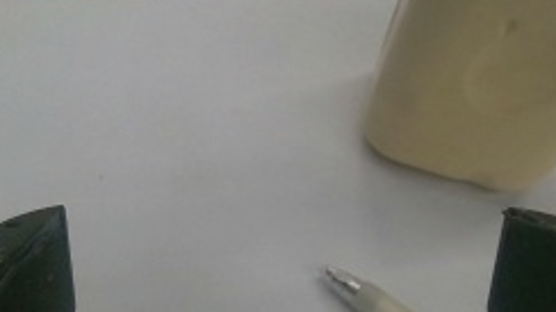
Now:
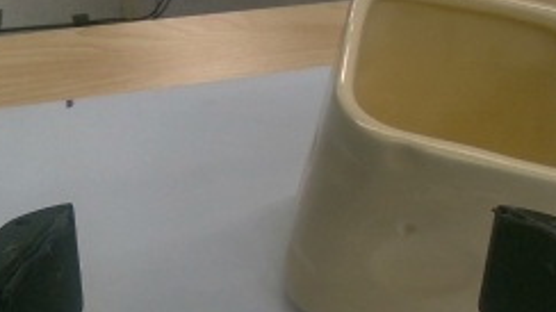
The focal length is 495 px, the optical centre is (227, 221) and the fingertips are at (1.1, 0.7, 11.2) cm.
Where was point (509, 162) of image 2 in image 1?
out of view
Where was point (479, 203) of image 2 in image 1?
out of view
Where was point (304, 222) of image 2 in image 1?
[394, 52]
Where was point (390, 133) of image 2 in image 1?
out of view
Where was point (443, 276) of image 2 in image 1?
[539, 83]
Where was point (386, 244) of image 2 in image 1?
[483, 50]
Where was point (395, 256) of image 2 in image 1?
[492, 62]
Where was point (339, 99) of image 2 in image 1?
out of view
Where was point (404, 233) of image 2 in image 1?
[505, 32]
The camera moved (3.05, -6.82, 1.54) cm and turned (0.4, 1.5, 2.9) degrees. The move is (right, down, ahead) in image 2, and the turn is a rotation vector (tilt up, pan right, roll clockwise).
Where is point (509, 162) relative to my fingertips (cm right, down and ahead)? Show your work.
In image 1: out of view, so can't triangulate
Depth ≈ 12.1 cm
Right of the camera = (x - centre x) · depth / focal length = (509 - 227) · 12.1 / 495 = 6.9 cm
Down from the camera = (y - centre y) · depth / focal length = (162 - 221) · 12.1 / 495 = -1.4 cm
Offset = (right, down, depth) - fingertips = (6.9, -1.4, 12.1) - (1.1, 0.7, 11.2) = (5.8, -2.1, 0.9) cm
Between the fingers? no
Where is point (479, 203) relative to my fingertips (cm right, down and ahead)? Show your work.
In image 1: out of view, so can't triangulate
Depth ≈ 13.0 cm
Right of the camera = (x - centre x) · depth / focal length = (479 - 227) · 13.0 / 495 = 6.6 cm
Down from the camera = (y - centre y) · depth / focal length = (203 - 221) · 13.0 / 495 = -0.5 cm
Offset = (right, down, depth) - fingertips = (6.6, -0.5, 13.0) - (1.1, 0.7, 11.2) = (5.5, -1.2, 1.8) cm
Between the fingers? no
